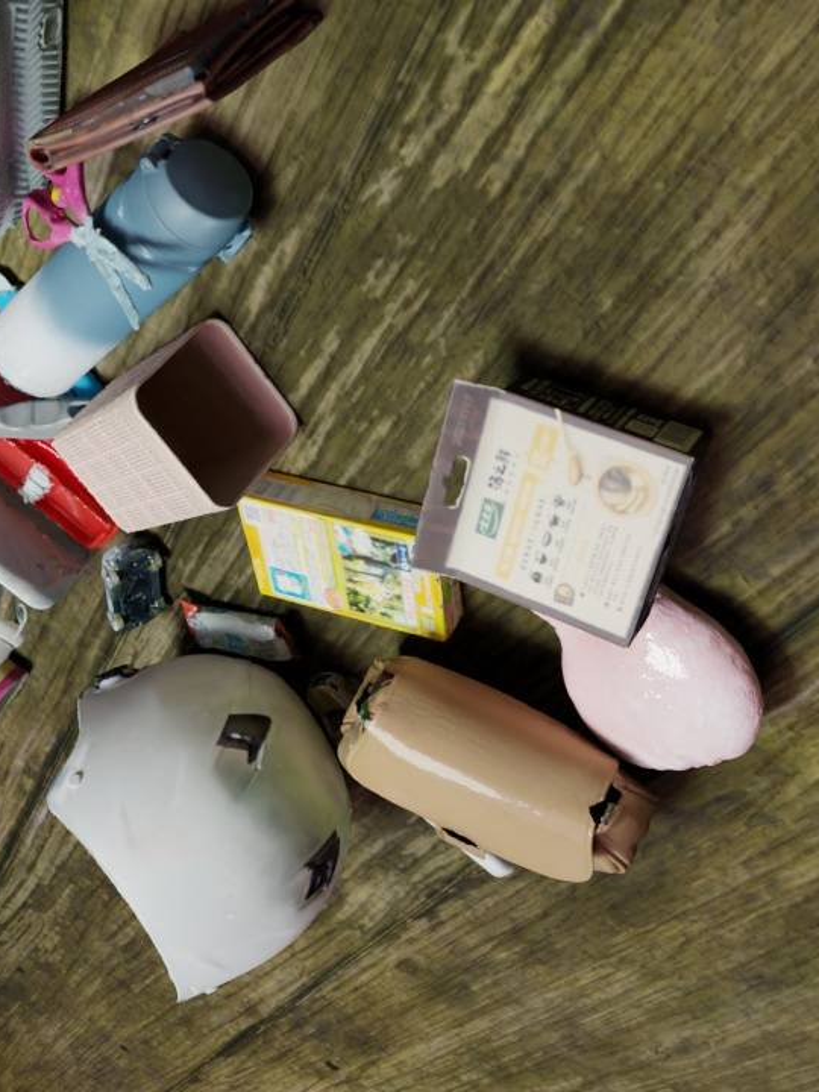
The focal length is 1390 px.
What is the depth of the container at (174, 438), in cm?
84.2
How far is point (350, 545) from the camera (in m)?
0.861
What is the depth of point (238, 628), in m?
0.986
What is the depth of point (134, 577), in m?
0.999
